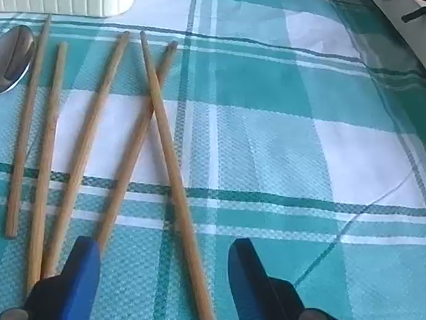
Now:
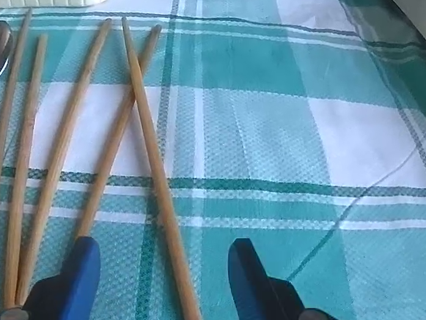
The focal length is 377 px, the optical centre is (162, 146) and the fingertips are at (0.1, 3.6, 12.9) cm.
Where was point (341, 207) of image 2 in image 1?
[343, 222]
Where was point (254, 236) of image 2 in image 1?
[261, 243]
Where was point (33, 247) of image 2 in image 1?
[56, 246]
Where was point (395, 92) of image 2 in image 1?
[395, 117]
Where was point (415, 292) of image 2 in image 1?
[408, 304]
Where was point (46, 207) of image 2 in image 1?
[68, 209]
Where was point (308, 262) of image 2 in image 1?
[311, 271]
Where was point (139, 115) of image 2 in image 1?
[158, 126]
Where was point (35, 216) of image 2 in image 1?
[58, 217]
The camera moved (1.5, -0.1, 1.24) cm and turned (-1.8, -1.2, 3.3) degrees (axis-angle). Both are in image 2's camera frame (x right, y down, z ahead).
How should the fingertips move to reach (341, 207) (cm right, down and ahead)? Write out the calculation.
Same point in image 1: (343, 222)
Lens distortion: too large to triangulate
Depth ≈ 18.5 cm
Right of the camera ≈ 9.7 cm
Down from the camera ≈ 3.3 cm
From the fingertips = (right, down, depth) - fingertips = (9.7, 3.3, 18.5) - (0.1, 3.6, 12.9) = (9.6, -0.3, 5.6) cm
Would the fingertips close on that exact spot? no
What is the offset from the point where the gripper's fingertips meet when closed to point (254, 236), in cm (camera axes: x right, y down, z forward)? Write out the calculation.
Same point in image 1: (261, 243)
Lens distortion: too large to triangulate
Depth ≈ 17.5 cm
Right of the camera ≈ 4.5 cm
Down from the camera ≈ 4.4 cm
From the fingertips = (right, down, depth) - fingertips = (4.5, 4.4, 17.5) - (0.1, 3.6, 12.9) = (4.4, 0.8, 4.6) cm
Would the fingertips close on that exact spot? no
